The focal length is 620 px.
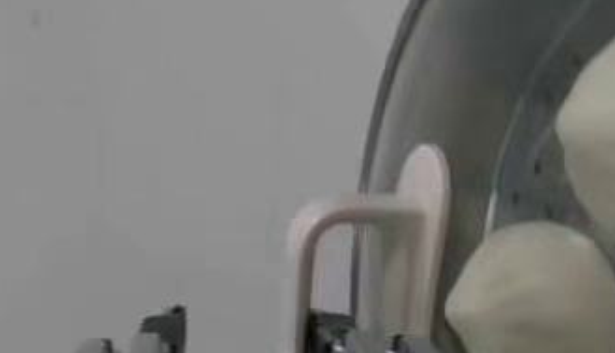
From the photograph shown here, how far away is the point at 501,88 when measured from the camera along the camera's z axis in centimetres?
30.2

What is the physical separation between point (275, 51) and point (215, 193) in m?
0.13

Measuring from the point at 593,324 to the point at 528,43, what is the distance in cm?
12.0

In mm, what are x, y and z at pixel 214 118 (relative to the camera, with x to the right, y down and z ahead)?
(-83, -50, 529)

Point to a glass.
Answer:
[453,70]

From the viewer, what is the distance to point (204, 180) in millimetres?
531

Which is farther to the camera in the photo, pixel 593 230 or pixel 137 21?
pixel 137 21

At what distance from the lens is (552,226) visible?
10.87 inches

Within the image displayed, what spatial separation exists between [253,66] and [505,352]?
1.141 ft

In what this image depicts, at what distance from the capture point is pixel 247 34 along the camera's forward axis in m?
0.53

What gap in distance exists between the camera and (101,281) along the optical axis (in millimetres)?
520

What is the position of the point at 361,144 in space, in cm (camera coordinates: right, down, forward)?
(4.5, -2.8, 55.3)

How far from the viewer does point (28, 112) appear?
504 millimetres

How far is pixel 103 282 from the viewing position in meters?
0.52

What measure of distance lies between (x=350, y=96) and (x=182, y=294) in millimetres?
228

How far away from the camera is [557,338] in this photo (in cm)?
24.4
